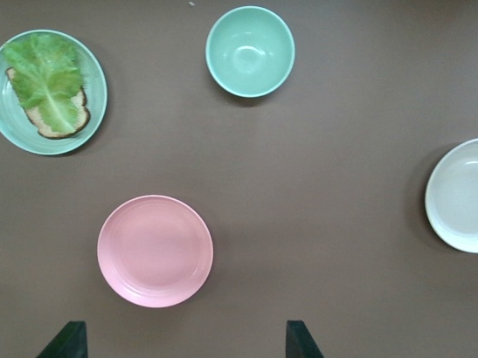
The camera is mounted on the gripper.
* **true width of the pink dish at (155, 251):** 19.9 cm.
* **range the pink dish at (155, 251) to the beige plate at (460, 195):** 53.6 cm.
